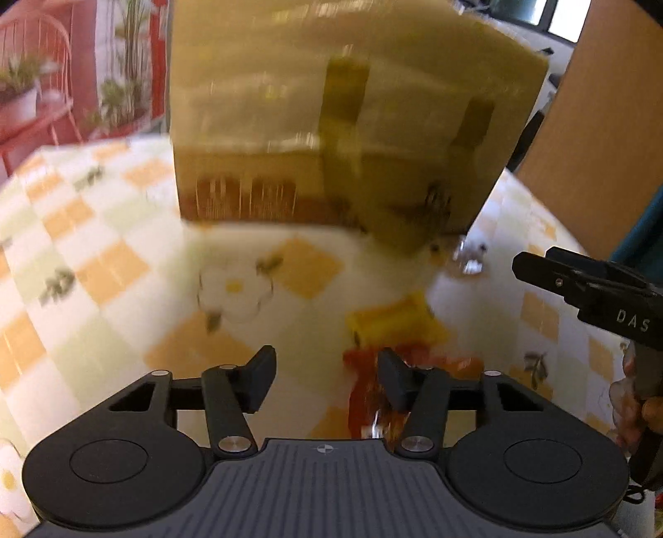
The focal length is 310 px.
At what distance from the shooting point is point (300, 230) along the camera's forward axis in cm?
27.4

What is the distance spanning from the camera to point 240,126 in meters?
0.187

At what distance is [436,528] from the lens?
0.118ft

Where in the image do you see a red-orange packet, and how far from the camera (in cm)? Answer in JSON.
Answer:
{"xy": [365, 385], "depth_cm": 18.7}

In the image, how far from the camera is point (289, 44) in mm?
149

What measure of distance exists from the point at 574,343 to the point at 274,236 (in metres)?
0.330

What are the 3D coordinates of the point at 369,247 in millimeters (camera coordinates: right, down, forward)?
(39, -29, 277)

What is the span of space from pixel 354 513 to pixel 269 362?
88mm

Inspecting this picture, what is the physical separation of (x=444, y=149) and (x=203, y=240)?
212 mm

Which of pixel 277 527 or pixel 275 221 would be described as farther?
pixel 275 221

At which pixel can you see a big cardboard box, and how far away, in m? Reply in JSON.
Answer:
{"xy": [331, 123], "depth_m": 0.196}

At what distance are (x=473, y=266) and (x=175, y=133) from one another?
290 millimetres

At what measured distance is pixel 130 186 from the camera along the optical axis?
27.5cm

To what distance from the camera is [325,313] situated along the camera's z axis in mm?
222

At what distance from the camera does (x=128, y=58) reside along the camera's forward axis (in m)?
0.726

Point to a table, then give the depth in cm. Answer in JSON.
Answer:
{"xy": [103, 265], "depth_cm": 20.6}

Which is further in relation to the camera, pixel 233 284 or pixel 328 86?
pixel 233 284

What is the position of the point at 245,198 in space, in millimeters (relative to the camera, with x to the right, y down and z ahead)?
(-65, -65, 239)

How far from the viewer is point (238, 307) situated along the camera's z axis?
210 millimetres

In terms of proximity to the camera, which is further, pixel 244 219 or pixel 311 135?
pixel 244 219

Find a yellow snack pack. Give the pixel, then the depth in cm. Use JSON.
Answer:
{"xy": [394, 323], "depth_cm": 21.9}
